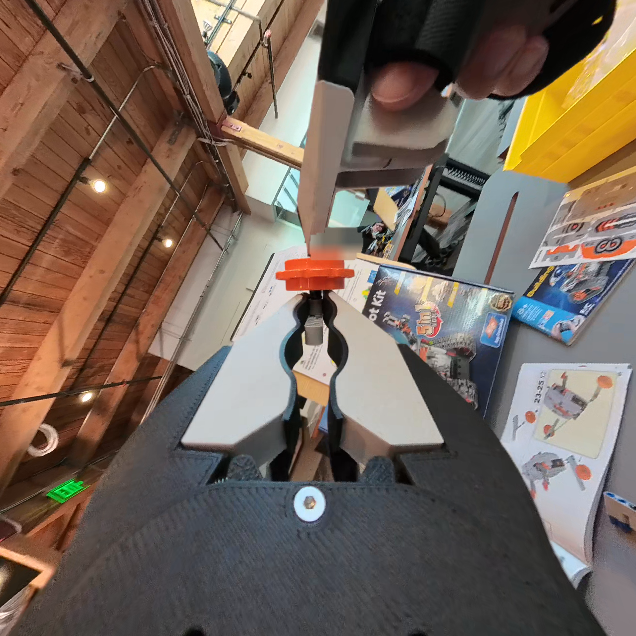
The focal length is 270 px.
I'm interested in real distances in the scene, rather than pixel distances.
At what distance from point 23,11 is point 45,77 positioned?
0.355m

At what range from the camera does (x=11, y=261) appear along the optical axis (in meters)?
2.157

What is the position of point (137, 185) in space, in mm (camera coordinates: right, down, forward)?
(-1993, -1465, 2954)

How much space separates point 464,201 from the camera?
2881 millimetres

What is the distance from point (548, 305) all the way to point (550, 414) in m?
0.154

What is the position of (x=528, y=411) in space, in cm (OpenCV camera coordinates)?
(26.8, 12.0, 34.1)

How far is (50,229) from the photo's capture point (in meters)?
2.341

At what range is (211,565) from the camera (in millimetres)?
43

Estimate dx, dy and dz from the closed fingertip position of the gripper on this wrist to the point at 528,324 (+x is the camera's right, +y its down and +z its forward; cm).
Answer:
(31.0, 2.3, 24.1)

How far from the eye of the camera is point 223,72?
9.196 feet

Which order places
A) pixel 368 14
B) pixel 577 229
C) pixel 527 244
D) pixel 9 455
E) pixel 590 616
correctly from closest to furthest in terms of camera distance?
pixel 590 616 < pixel 368 14 < pixel 577 229 < pixel 527 244 < pixel 9 455

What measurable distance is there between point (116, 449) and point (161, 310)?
8.188 ft

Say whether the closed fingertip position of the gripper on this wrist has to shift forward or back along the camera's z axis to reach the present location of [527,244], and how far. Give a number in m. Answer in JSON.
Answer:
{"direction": "forward", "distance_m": 0.325}

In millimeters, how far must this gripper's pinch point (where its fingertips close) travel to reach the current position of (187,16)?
3274

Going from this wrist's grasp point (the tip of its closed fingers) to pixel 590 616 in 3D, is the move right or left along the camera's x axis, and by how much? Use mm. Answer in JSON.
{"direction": "right", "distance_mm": 42}

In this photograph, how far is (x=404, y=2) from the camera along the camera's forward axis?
0.087 m

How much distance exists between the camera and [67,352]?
2696mm

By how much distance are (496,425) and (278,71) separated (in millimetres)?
6283

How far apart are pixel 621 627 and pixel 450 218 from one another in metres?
3.499

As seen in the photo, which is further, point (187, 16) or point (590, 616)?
point (187, 16)

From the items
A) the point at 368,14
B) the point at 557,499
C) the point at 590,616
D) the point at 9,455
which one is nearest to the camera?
the point at 590,616

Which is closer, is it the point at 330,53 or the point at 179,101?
the point at 330,53

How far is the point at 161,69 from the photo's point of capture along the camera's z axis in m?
2.588

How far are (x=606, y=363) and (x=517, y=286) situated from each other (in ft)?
0.692

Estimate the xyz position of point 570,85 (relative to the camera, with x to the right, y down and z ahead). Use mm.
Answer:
(435, -401, 460)

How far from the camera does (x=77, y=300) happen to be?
276.0 cm

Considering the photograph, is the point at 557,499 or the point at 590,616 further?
the point at 557,499
